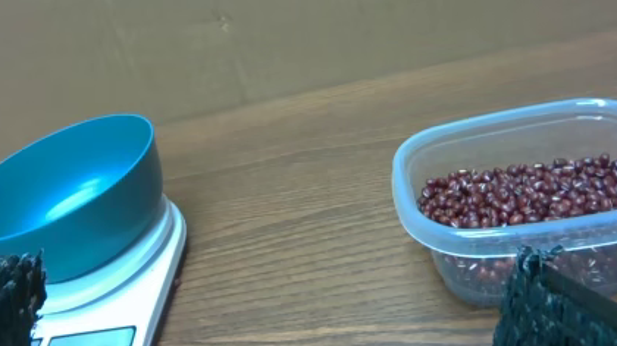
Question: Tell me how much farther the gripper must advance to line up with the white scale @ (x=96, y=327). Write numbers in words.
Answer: sixteen centimetres

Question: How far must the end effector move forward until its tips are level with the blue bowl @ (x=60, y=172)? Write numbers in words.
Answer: thirty-one centimetres

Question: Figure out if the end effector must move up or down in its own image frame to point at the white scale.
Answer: down

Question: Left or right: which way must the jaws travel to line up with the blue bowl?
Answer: left

